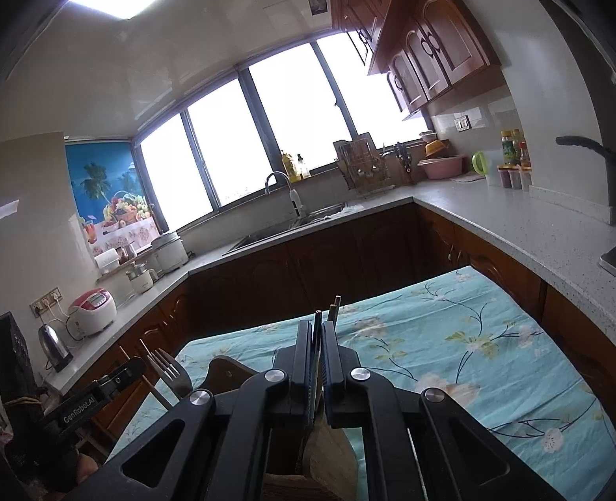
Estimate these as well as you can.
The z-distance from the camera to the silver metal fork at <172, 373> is 7.1 in.
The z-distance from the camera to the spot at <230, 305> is 53.9 in.
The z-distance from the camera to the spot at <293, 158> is 63.8 in.
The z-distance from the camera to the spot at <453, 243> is 27.8 in.
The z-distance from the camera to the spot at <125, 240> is 60.7 in.
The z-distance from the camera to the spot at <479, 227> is 18.6 in.
